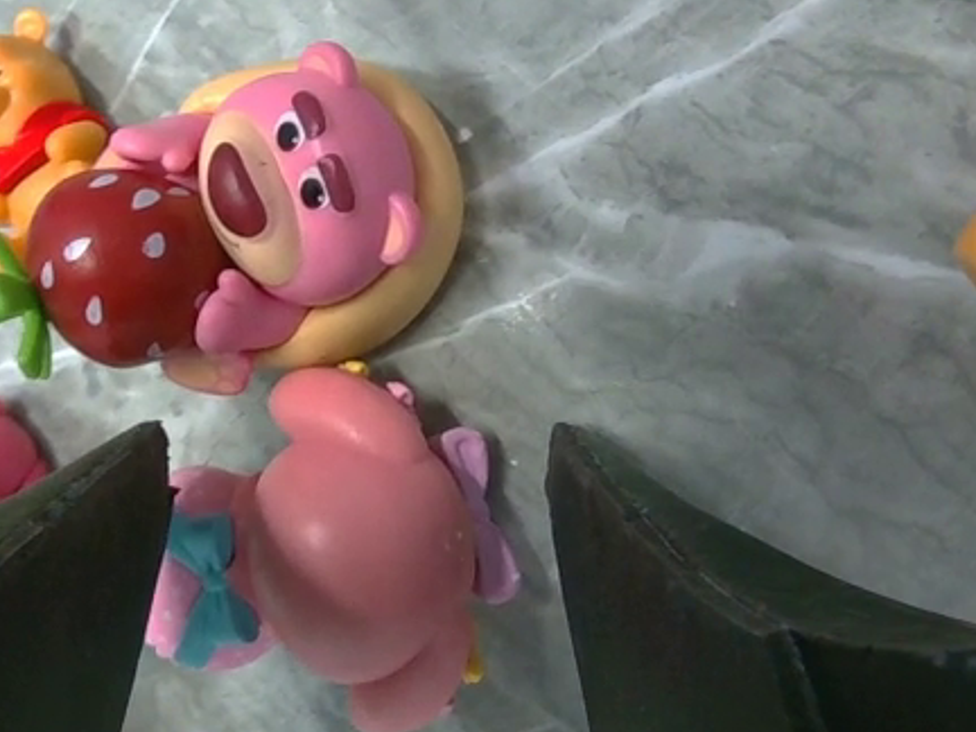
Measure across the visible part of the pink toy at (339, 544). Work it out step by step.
True size: about 4.7 cm
Opposite edges: (296, 658), (401, 384)
Size in the image = sqrt((401 - 296)^2 + (658 - 384)^2) = 293 px
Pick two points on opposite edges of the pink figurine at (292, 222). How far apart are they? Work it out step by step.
True size: about 3.5 cm
Opposite edges: (234, 91), (329, 303)
Size in the image = sqrt((329 - 234)^2 + (303 - 91)^2) = 232 px
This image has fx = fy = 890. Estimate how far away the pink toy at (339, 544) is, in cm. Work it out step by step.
Distance from the camera = focal length * true size / size in the image = 890 * 4.7 / 293 = 14.3 cm
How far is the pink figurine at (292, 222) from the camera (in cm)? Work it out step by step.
Distance from the camera = focal length * true size / size in the image = 890 * 3.5 / 232 = 13.4 cm
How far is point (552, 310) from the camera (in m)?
0.150
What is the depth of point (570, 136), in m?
0.145
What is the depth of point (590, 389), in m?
0.148
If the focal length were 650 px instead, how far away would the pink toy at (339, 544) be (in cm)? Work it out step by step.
Distance from the camera = focal length * true size / size in the image = 650 * 4.7 / 293 = 10.4 cm
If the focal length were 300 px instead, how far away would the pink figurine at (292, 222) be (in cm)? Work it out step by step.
Distance from the camera = focal length * true size / size in the image = 300 * 3.5 / 232 = 4.5 cm
